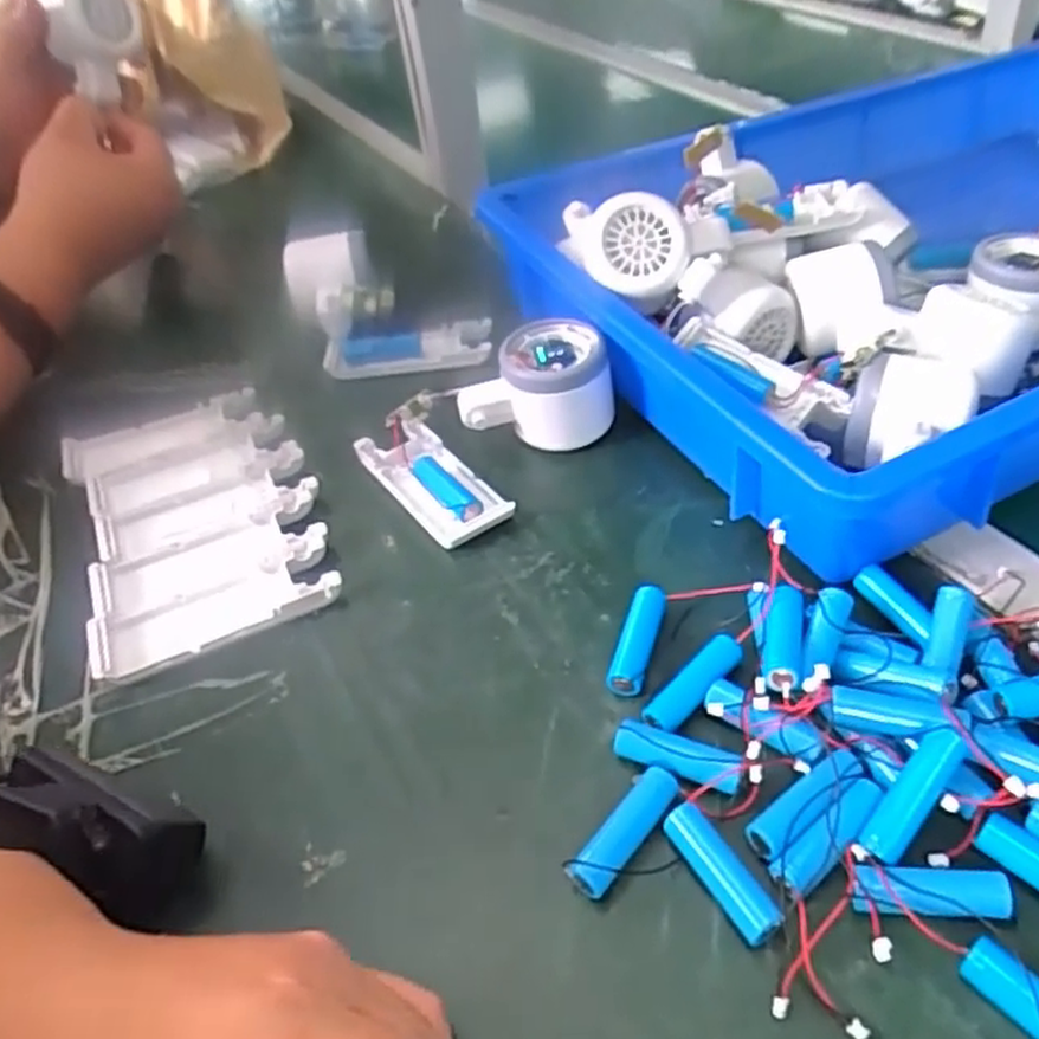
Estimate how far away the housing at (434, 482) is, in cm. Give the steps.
Edges: (400, 418), (502, 523)
True size ≈ 7.8 cm
Apparent size = √((502 - 400)² + (523 - 418)²) = 146 px
Focal length ≈ 870 px
Distance = focal length · true size / apparent size = 870 · 7.8 / 146 = 46.5 cm
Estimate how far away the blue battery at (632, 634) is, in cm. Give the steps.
Edges: (654, 585), (619, 696)
True size ≈ 4.9 cm
Apparent size = √((654 - 619)² + (696 - 585)²) = 116 px
Distance = focal length · true size / apparent size = 870 · 4.9 / 116 = 36.8 cm
